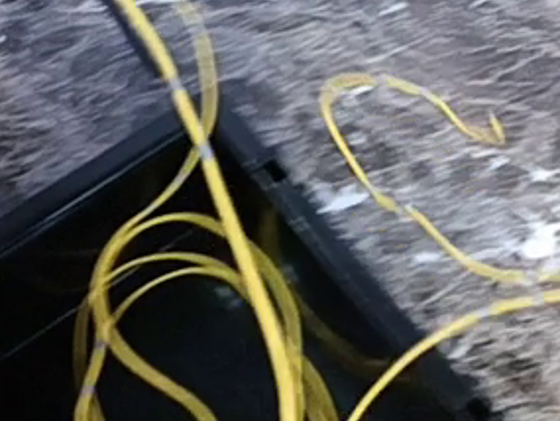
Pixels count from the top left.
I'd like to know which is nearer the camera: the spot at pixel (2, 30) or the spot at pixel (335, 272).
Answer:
the spot at pixel (335, 272)
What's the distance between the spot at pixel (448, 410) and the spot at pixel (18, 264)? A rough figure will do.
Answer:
13 centimetres
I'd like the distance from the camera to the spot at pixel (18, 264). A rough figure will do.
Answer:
19 centimetres
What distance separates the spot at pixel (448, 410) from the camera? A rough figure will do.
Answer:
18 centimetres
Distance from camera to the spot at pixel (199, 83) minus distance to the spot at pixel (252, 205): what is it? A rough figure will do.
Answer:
9 centimetres
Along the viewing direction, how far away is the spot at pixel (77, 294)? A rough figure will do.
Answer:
24 centimetres
